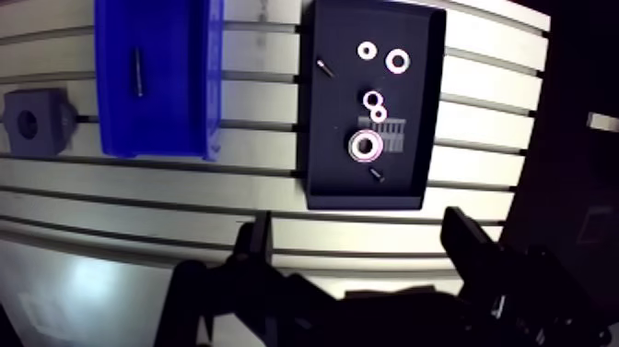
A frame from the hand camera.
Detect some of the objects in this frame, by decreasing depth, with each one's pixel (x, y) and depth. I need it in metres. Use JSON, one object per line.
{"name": "metal ring", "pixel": [378, 114], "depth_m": 0.347}
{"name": "metal ring", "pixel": [377, 144], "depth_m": 0.347}
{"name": "blue plastic bin", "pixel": [158, 62], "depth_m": 0.323}
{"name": "metal ring", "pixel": [367, 51], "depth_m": 0.323}
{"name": "metal ring", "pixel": [389, 60], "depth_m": 0.323}
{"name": "metal screw", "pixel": [139, 90], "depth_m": 0.322}
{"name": "black tray", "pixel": [345, 43], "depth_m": 0.320}
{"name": "gray plastic block", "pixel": [38, 123], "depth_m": 0.318}

